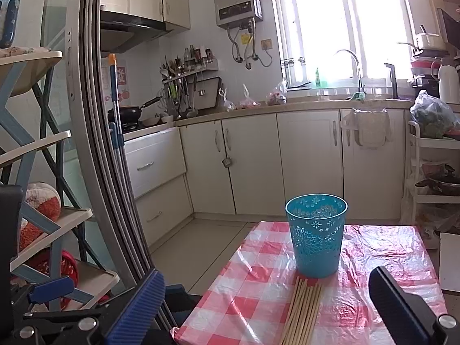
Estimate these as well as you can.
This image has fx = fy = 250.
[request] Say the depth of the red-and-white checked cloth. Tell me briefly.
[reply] 42 cm, roughly.
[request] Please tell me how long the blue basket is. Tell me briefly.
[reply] around 19 cm
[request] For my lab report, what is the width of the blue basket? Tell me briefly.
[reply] Somewhere near 11 cm.
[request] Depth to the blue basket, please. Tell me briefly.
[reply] It's roughly 49 cm from the lens.
